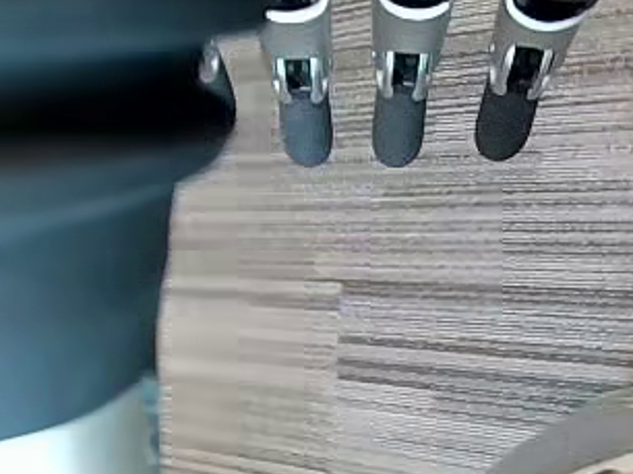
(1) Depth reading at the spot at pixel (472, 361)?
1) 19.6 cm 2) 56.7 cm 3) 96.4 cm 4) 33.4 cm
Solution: 2) 56.7 cm
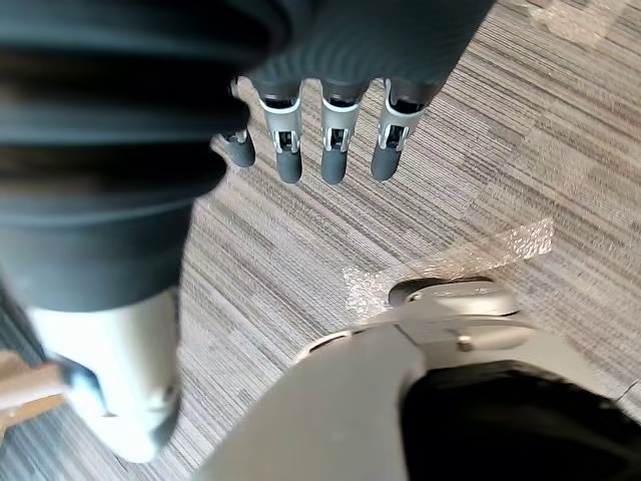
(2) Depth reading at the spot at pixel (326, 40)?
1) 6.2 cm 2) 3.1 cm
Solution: 1) 6.2 cm
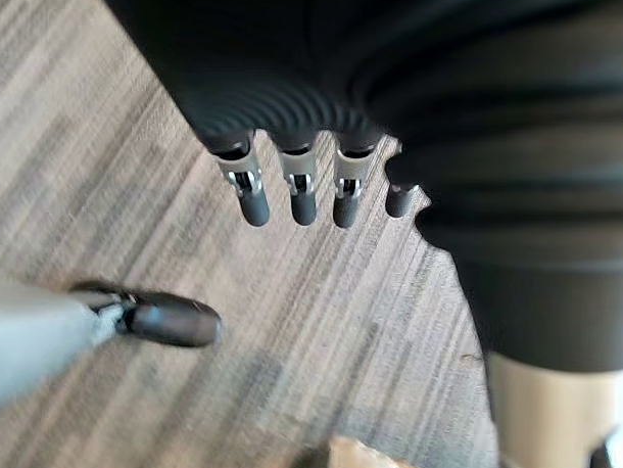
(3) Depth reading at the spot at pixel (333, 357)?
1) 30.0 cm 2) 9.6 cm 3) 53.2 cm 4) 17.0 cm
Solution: 3) 53.2 cm
